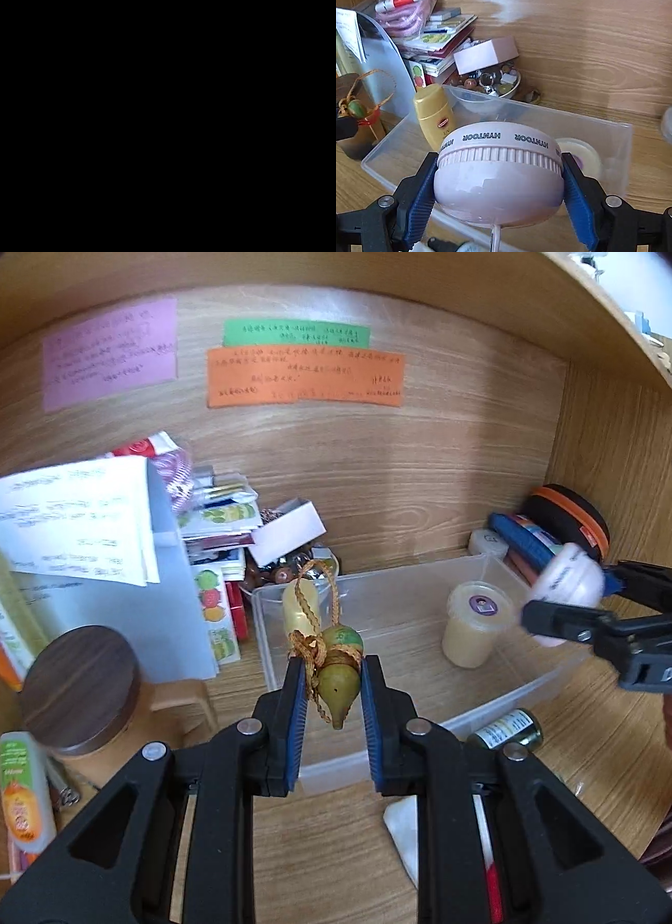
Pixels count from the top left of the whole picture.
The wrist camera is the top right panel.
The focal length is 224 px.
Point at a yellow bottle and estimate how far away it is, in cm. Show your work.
Pixel: (432, 118)
Endpoints: (418, 122), (453, 112)
Size in the image = √((453 − 418)² + (122 − 112)²) = 36 px
Actual size ≈ 4.4 cm
Depth = focal length × actual size / size in the image = 224 × 4.4 / 36 = 27.4 cm
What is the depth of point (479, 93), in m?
0.29
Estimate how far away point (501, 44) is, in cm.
31.1
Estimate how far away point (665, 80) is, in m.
0.27
